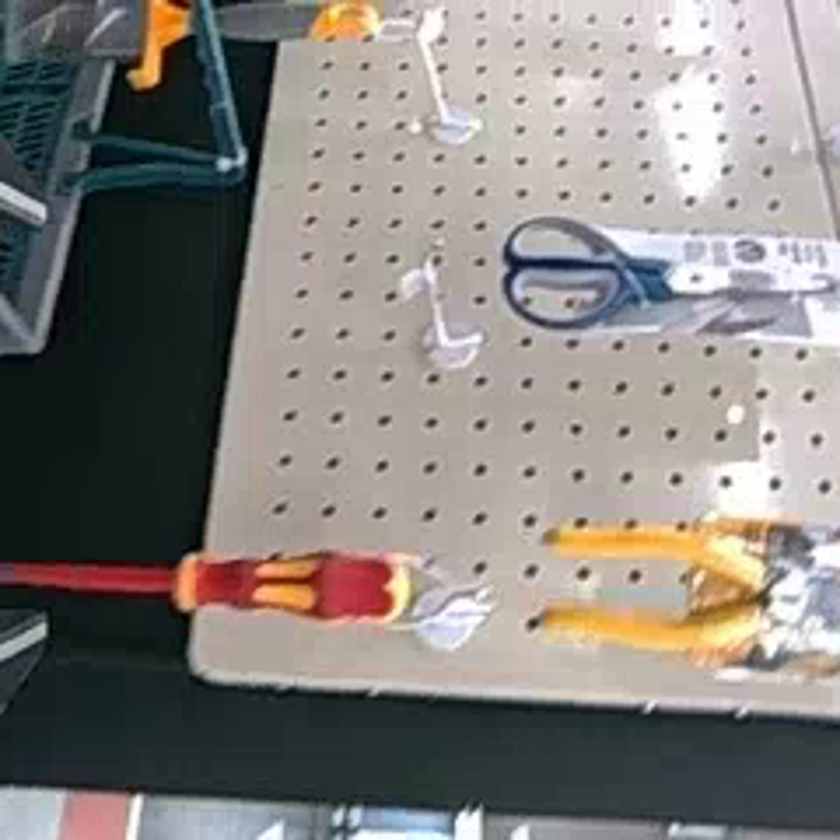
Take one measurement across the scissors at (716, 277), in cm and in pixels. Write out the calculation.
Actual size ≈ 17.4 cm
Opposite edges: (505, 273), (834, 280)
Apparent size = √((834 - 505)² + (280 - 273)²) = 329 px
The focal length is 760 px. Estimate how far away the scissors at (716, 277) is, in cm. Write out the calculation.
Depth = focal length · actual size / apparent size = 760 · 17.4 / 329 = 40.2 cm
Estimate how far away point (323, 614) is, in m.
0.328
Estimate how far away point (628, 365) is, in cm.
47.4
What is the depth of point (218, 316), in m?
0.520
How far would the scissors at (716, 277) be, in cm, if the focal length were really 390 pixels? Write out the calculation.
Depth = focal length · actual size / apparent size = 390 · 17.4 / 329 = 20.6 cm
